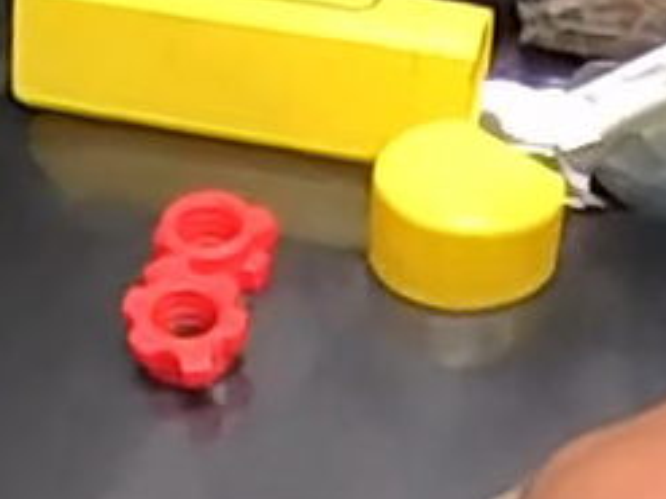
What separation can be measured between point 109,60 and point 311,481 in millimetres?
190

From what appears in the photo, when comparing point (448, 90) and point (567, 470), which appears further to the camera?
point (448, 90)

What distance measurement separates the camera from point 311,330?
0.673 m

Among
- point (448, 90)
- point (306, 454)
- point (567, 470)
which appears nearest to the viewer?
point (567, 470)

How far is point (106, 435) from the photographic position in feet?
2.051

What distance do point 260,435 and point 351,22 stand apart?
0.164m

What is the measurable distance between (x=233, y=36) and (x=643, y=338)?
18.3 centimetres

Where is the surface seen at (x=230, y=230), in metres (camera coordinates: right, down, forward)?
(-0.035, -0.007, 0.658)

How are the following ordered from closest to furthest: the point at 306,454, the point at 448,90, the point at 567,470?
1. the point at 567,470
2. the point at 306,454
3. the point at 448,90

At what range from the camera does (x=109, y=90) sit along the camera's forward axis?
2.370ft

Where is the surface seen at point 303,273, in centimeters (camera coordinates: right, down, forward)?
(-1.1, 0.9, 71.4)

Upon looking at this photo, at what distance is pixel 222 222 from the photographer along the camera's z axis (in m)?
0.658

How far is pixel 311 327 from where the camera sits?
26.58 inches

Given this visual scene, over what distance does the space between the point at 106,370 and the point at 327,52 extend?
0.147 meters

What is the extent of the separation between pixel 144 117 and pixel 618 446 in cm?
36.4

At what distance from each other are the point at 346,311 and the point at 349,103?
0.077m

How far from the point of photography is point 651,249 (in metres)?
0.705

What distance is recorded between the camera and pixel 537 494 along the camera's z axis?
402 millimetres

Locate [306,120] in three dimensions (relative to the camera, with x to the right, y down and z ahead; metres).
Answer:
(-0.010, -0.049, 0.713)

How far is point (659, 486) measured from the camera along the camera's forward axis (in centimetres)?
39.1

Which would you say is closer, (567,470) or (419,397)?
(567,470)

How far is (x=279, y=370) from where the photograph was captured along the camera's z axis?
2.131ft
